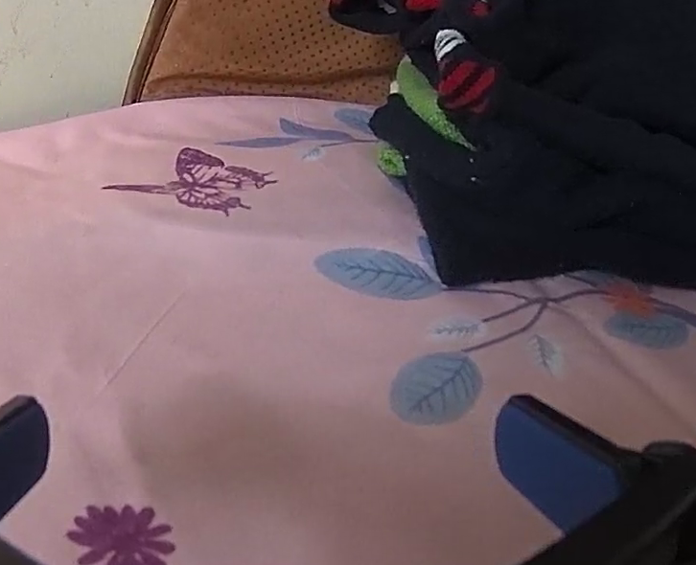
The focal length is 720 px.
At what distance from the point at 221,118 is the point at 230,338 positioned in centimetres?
18.7

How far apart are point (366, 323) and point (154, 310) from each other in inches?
2.93

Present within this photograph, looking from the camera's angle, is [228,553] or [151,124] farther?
[151,124]

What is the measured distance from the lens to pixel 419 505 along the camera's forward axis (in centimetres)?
18.8

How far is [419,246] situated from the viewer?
29.7 cm

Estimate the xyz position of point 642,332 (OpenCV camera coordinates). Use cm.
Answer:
(11.7, 2.1, 26.6)

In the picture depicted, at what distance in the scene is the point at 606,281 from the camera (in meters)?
0.293

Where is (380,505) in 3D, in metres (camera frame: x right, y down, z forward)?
(0.009, 0.060, 0.186)

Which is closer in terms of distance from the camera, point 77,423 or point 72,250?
point 77,423

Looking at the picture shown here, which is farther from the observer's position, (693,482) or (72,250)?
(72,250)

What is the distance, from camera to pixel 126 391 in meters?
0.209

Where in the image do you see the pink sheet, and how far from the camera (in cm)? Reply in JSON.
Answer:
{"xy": [73, 307], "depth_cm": 23.9}

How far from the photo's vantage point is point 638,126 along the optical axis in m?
0.261

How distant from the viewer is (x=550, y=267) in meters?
0.284

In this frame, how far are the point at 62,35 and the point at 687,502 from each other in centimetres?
37.8

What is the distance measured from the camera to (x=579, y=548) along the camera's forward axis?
7.4 centimetres

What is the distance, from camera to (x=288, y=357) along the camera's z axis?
0.233m

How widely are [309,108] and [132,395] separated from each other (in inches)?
9.84
